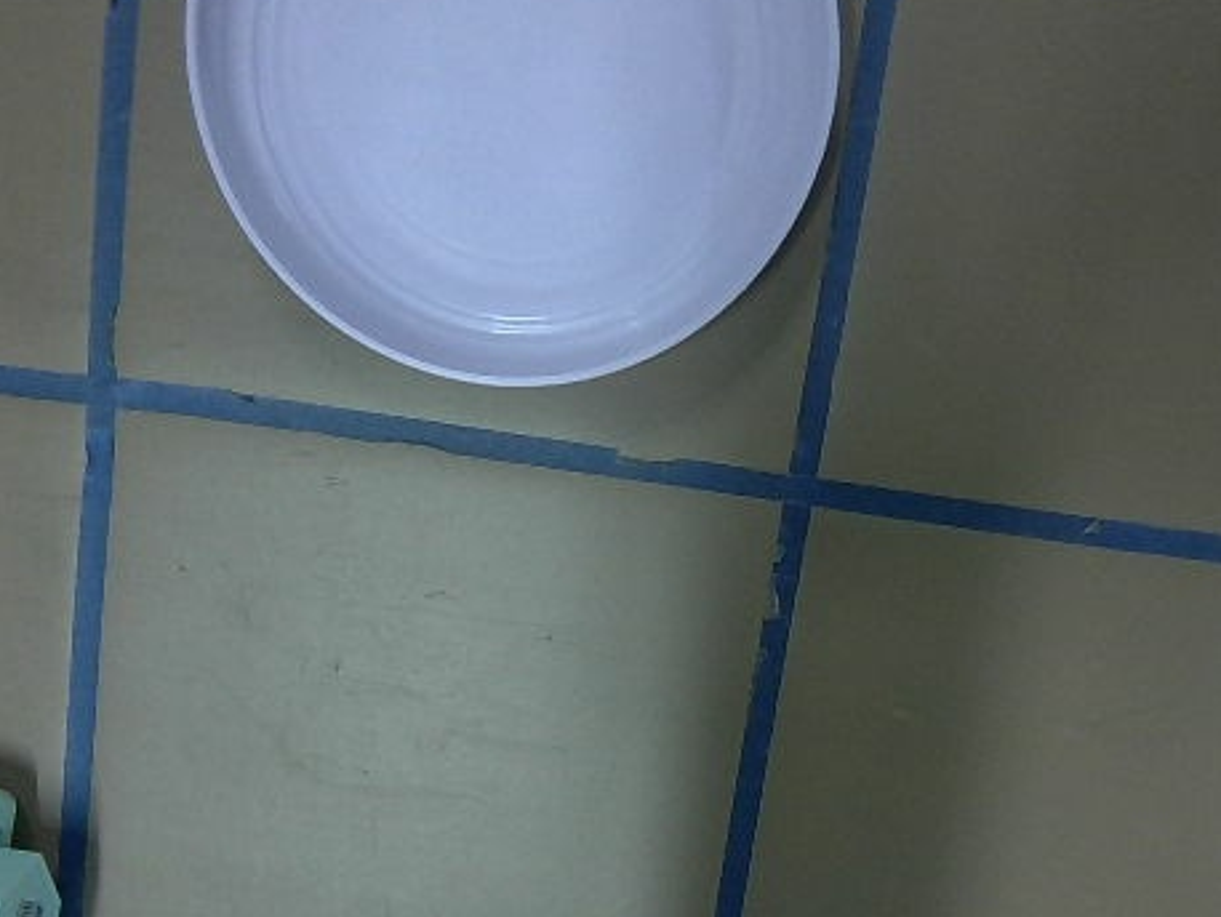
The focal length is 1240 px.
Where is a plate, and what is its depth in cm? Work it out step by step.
Location: (518, 171)
Edge pixels: (217, 173), (814, 173)
Size in the image = 814 − 217 = 597 px
Actual size ≈ 18.7 cm
Distance from the camera = focal length × actual size ÷ size in the image = 1240 × 18.7 ÷ 597 = 38.8 cm
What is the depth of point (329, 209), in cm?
40.2
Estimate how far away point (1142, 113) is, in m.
0.404
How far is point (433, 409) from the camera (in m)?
0.424
